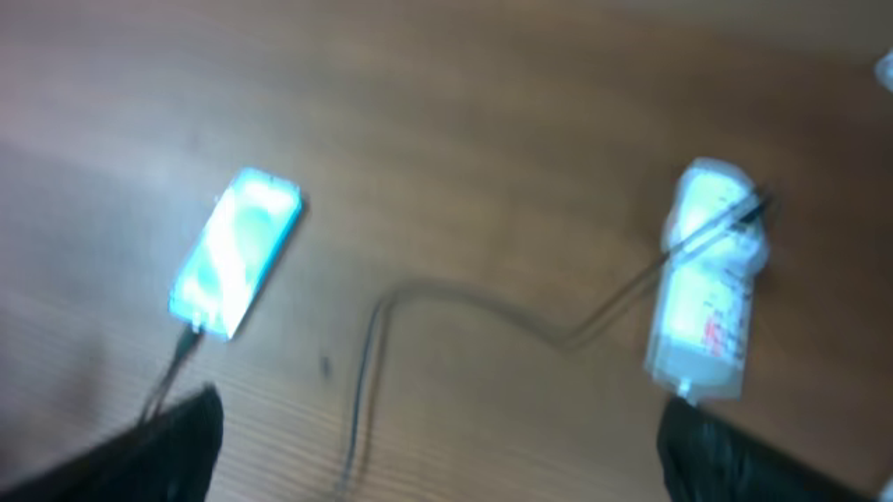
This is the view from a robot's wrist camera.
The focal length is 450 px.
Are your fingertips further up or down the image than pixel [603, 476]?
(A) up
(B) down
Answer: A
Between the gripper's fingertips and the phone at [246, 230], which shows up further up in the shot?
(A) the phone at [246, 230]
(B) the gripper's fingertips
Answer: A
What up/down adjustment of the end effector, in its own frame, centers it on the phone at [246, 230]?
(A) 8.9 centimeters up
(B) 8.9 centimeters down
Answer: B
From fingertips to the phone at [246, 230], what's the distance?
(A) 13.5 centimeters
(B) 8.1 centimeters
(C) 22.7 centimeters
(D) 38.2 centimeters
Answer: D
